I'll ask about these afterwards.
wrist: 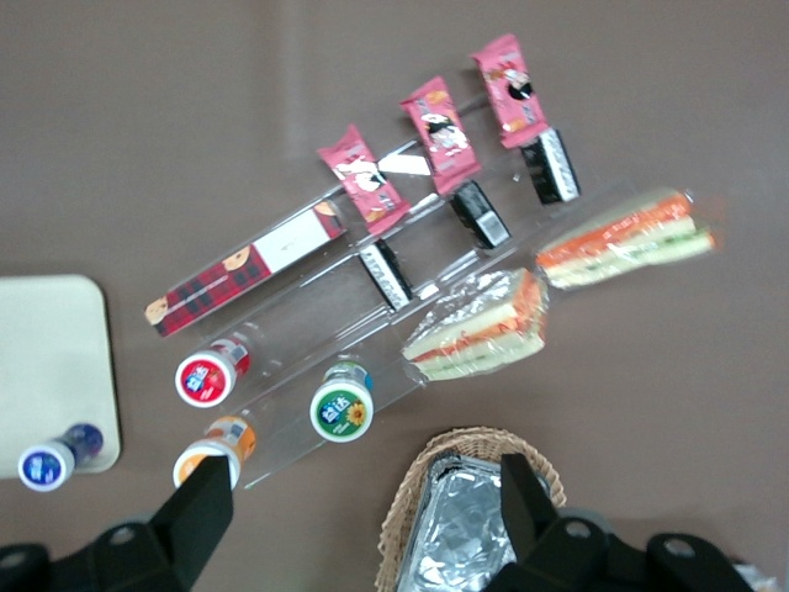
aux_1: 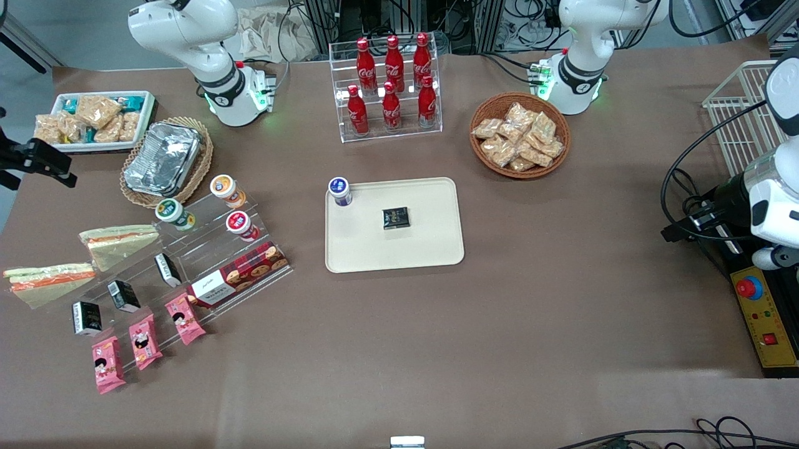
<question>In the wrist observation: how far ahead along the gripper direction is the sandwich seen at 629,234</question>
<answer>roughly 27.9 cm</answer>
